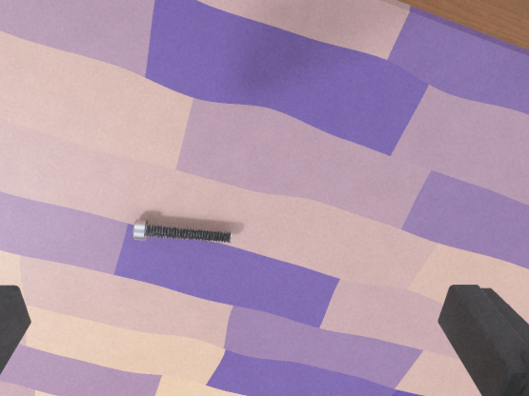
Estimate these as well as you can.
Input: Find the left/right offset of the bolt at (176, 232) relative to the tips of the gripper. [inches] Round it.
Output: Left by 1 in.
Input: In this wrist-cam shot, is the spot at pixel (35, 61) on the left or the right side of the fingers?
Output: Left.
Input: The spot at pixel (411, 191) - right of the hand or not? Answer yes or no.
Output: Yes.
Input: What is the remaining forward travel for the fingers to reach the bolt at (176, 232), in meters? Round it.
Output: ~0.07 m.
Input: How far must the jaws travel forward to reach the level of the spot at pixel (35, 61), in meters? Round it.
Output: ~0.08 m.
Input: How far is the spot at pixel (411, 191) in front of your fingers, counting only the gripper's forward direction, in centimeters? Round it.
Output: ~8 cm.
